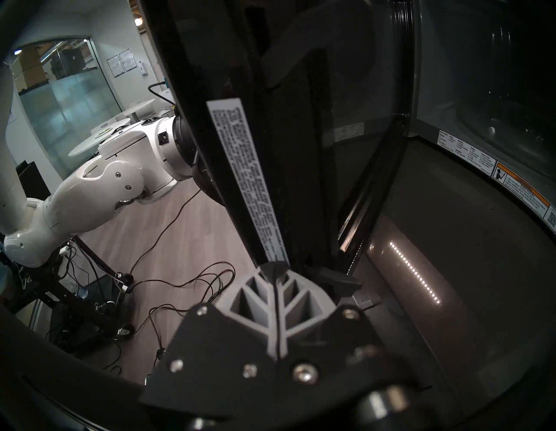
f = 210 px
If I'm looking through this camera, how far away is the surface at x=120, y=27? It's roughly 298.7cm from the lens.
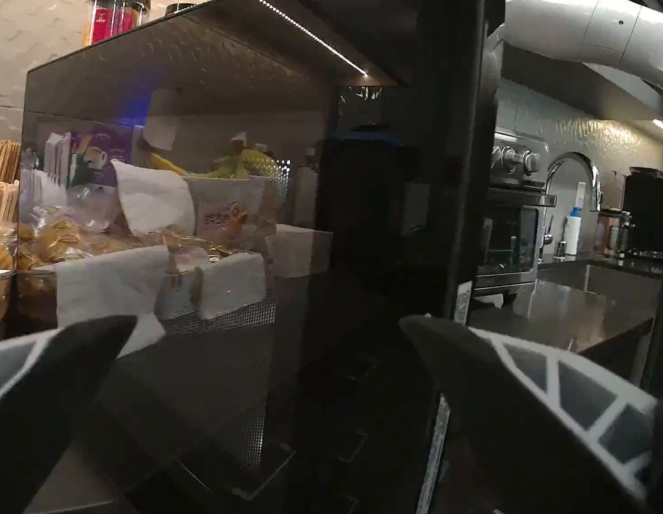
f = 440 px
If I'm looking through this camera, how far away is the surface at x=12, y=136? It's roughly 64.3cm from the lens.
